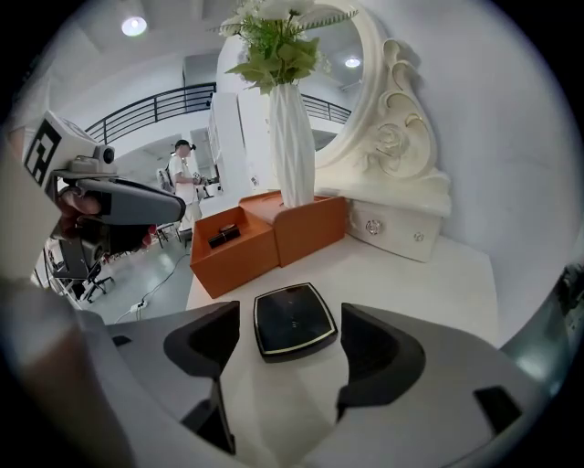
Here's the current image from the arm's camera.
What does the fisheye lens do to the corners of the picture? It leaves them dark
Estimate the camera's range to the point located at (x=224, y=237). 296 millimeters.
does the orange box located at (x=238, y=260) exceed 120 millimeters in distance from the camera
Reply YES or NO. YES.
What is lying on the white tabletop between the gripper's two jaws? A dark square object with a light edge
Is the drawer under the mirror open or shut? Shut
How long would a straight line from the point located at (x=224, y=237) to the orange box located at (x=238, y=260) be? 160 millimeters.
